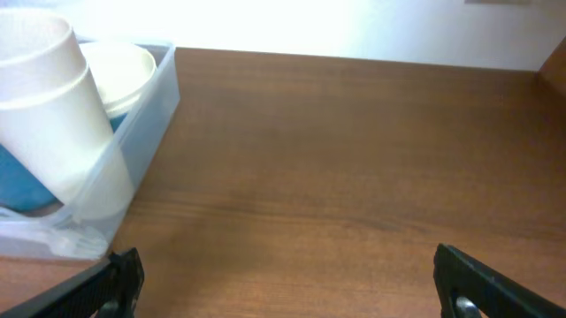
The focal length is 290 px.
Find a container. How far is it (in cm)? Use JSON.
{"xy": [64, 224], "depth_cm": 23.2}
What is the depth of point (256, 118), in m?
0.471
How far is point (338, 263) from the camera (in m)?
0.310
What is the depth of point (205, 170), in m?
0.391
